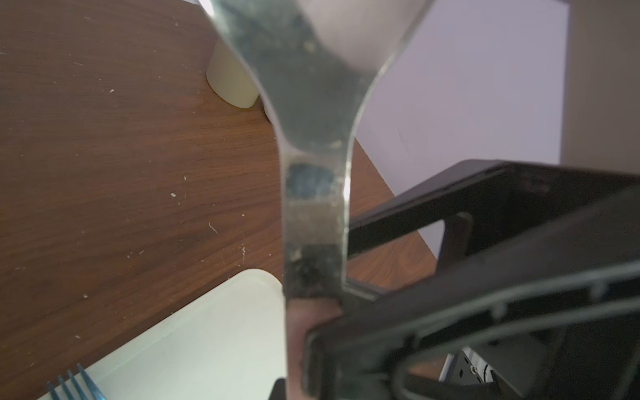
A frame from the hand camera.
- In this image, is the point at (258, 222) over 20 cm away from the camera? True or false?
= true
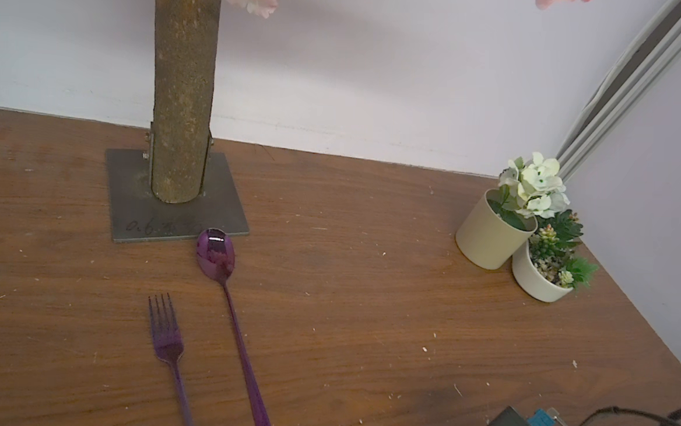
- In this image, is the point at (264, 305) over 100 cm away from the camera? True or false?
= false
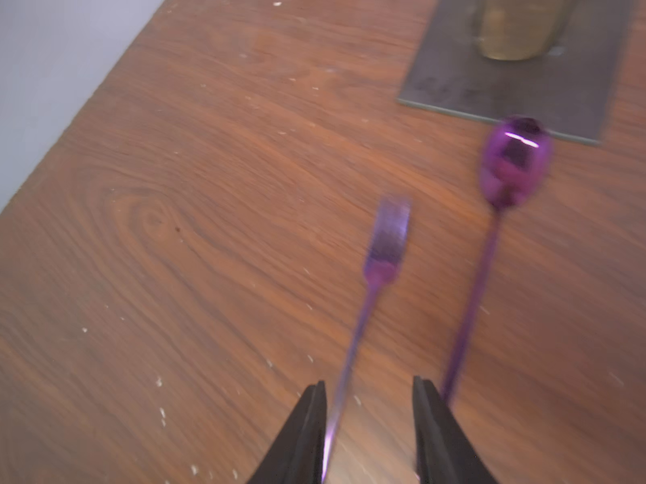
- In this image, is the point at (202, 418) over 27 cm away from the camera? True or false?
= false
